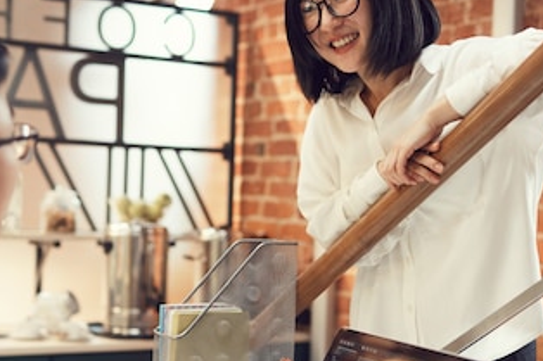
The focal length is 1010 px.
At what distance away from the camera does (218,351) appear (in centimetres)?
169

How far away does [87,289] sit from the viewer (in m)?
4.10

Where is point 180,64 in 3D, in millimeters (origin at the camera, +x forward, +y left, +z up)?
(4227, 378, 480)

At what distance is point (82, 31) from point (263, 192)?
99 centimetres

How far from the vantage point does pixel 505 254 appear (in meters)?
1.84

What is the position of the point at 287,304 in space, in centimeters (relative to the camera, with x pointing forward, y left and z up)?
(181, -3, -22)

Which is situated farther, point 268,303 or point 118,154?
point 118,154

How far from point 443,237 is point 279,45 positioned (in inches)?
94.2

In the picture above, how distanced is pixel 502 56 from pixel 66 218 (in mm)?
2429

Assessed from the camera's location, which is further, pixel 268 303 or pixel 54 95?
pixel 54 95

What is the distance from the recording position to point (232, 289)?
1741 millimetres

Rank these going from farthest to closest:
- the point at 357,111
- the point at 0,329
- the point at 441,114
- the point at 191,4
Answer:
the point at 191,4 → the point at 0,329 → the point at 357,111 → the point at 441,114

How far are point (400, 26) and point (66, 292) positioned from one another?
220 cm

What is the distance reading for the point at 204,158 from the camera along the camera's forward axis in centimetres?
434

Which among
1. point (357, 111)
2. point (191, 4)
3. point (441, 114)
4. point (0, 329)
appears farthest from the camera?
point (191, 4)

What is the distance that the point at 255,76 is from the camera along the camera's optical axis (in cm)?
432

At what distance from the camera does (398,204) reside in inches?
67.6

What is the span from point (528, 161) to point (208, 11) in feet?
8.38

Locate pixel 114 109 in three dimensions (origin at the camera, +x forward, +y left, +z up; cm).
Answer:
(413, 64, 29)

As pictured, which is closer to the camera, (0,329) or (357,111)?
(357,111)

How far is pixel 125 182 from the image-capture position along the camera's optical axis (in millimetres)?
4159

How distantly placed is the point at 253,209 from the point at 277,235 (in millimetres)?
212

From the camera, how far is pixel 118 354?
353 cm
